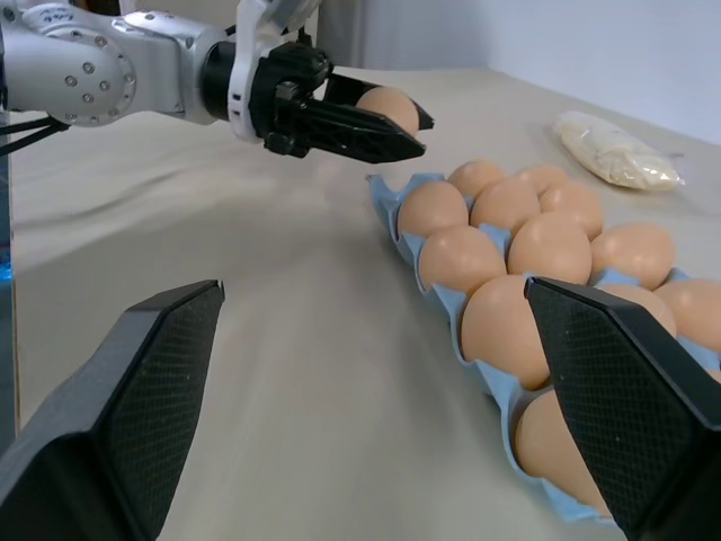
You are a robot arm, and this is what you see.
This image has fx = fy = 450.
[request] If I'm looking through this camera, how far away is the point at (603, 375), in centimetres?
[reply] 7.4 centimetres
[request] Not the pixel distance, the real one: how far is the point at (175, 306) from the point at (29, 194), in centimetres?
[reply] 33.2 centimetres
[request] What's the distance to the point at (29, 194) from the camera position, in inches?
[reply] 13.0 inches
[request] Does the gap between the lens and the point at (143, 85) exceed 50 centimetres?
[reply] no
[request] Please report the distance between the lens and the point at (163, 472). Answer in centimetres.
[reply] 7.0 centimetres
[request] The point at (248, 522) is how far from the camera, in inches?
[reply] 6.0 inches
